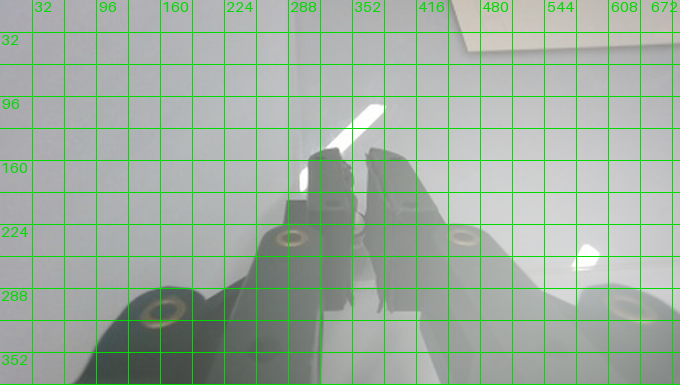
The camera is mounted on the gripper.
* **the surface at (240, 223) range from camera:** 11.7 cm
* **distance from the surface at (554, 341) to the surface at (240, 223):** 8.9 cm
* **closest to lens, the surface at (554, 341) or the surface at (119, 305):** The surface at (554, 341)
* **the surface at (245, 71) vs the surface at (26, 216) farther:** The surface at (245, 71)
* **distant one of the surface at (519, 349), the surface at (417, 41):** The surface at (417, 41)
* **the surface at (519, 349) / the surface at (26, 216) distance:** 14.2 cm
